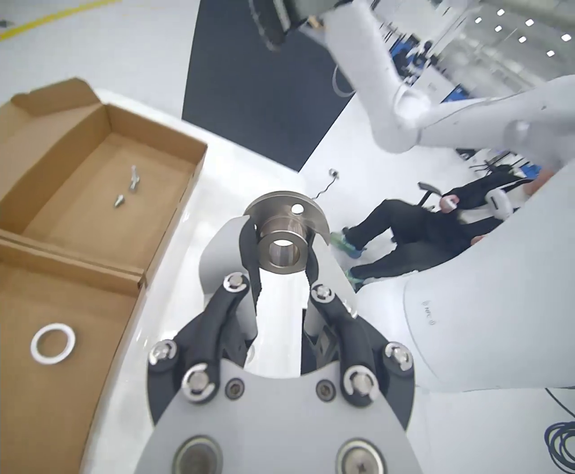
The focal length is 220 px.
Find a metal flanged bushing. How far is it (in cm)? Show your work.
Pixel: (286, 217)
Edges: (277, 191), (301, 269)
Size in the image = √((301 - 277)² + (269 - 191)²) = 82 px
Physical size ≈ 4.8 cm
Distance from the camera = focal length × physical size / size in the image = 220 × 4.8 / 82 = 12.9 cm
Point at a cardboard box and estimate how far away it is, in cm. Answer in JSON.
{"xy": [77, 259], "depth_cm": 26.3}
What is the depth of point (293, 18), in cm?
23.7
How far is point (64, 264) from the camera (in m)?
0.26
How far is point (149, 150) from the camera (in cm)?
46.9
